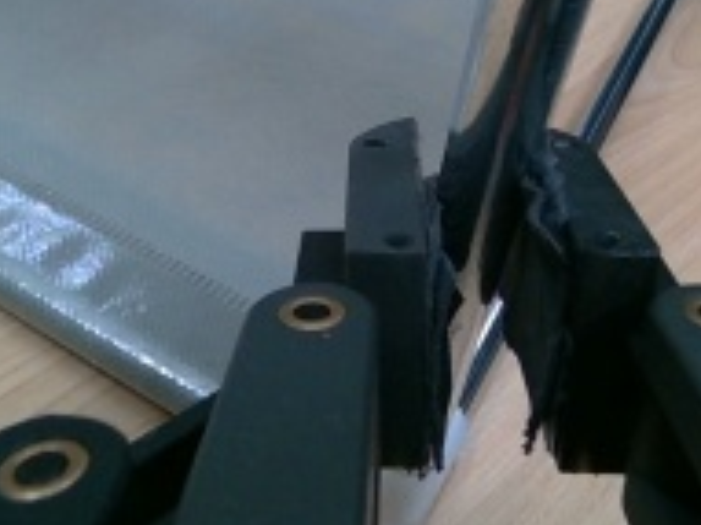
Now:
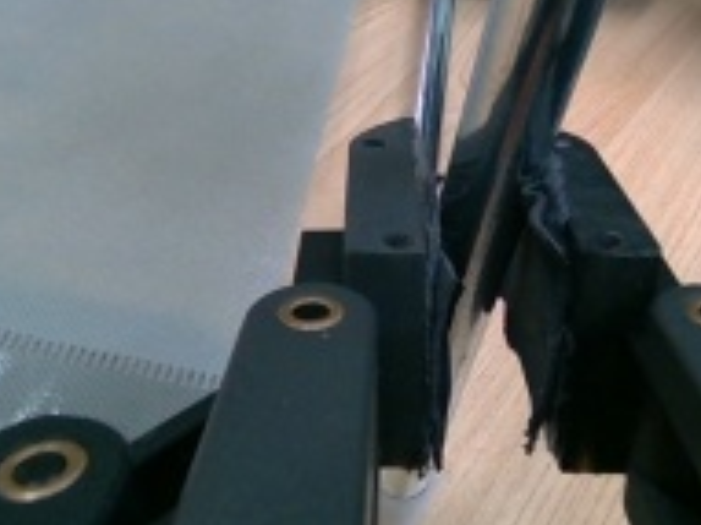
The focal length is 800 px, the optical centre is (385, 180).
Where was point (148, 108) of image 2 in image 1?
[398, 45]
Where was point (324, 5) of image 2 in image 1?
out of view
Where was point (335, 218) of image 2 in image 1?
hidden
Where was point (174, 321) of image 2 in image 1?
hidden
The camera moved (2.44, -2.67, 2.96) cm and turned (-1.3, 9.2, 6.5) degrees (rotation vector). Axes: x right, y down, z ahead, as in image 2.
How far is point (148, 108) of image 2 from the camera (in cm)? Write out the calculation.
In image 1: (398, 45)
Lens distortion: small
With the camera's turn undone = (398, 45) rotated by (1.3, -9.2, -6.5) degrees = (252, 31)
Parallax in x = 252 - 148 = 104 px
Pixels from centre = 252 - 385 = -133 px
Depth = (focal length × move right - pixels from centre × move ahead) / parallax = (800 × 2.44 - (-133) × 2.96) / 104 = (1952 - (-393.68)) / 104 = 2345.68 / 104 = 22.6 cm
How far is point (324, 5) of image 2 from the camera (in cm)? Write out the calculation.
In image 1: out of view, so can't triangulate
Estimated depth ≈ 27.9 cm
